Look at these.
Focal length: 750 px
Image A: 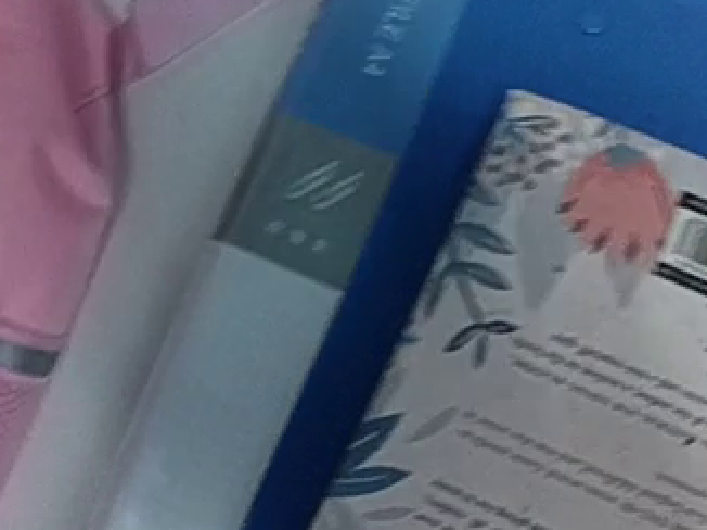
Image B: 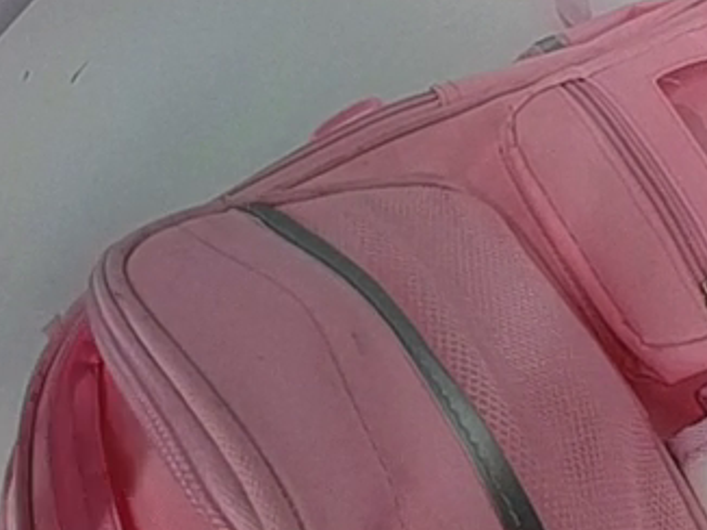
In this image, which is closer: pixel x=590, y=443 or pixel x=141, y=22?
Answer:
pixel x=590, y=443
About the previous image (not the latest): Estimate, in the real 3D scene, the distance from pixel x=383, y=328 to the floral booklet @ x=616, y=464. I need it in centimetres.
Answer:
7.2
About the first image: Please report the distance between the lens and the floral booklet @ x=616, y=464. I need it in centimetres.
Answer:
16.5
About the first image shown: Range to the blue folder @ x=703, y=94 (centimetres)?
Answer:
18.8
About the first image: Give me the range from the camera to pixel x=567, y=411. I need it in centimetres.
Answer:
17.1
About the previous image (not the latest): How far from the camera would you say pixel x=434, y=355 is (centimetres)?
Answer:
18.0
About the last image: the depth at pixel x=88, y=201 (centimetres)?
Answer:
47.1
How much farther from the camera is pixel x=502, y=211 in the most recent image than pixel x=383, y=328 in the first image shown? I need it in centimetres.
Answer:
3.7
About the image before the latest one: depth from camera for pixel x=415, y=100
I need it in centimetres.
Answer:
21.6
